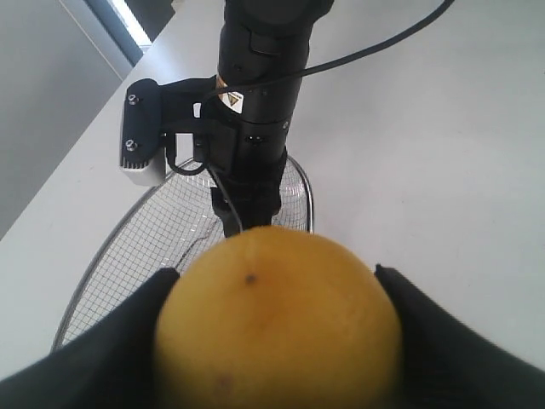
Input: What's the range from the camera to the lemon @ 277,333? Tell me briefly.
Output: 7.7 centimetres.
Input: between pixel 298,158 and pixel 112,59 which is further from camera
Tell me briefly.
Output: The farther one is pixel 112,59.
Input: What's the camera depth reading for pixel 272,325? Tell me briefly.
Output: Close to 7.7 centimetres.
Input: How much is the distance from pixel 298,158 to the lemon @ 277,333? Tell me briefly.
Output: My estimate is 42.6 centimetres.
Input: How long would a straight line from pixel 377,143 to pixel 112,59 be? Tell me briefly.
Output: The distance is about 87.2 centimetres.
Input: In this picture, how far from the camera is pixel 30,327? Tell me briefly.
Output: Somewhere near 48.1 centimetres.
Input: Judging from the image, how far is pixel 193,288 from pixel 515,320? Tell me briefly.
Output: 31.1 centimetres
